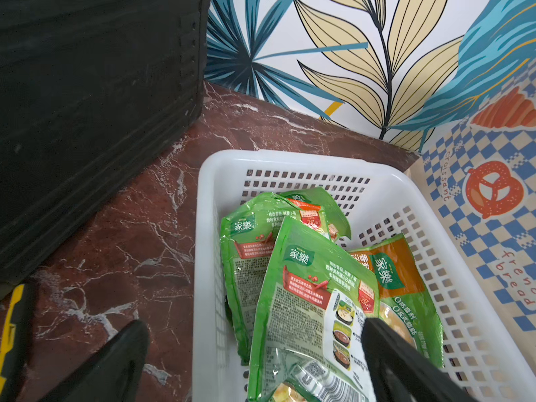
Facing the lens head-on, would the black case at (68,85) be off to your left or right?
a. right
b. left
Answer: a. right
Stitching this image onto the right end of a panorama, would the black case at (68,85) sit nearer the stitch line than the far edge?
a. yes
b. no
Answer: a. yes
